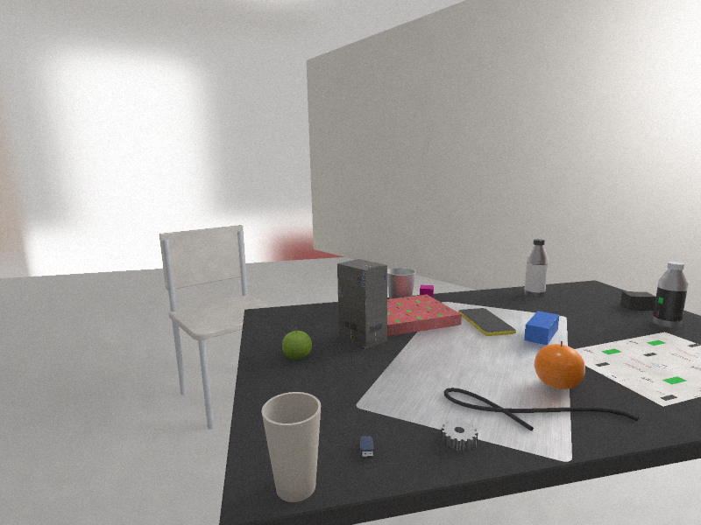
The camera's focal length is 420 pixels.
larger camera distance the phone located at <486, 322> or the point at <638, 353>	the phone located at <486, 322>
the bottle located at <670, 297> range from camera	95cm
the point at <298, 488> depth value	48cm
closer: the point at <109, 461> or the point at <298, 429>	the point at <298, 429>
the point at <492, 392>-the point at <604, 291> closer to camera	the point at <492, 392>
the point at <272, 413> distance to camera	50cm
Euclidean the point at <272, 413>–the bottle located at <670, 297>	95cm
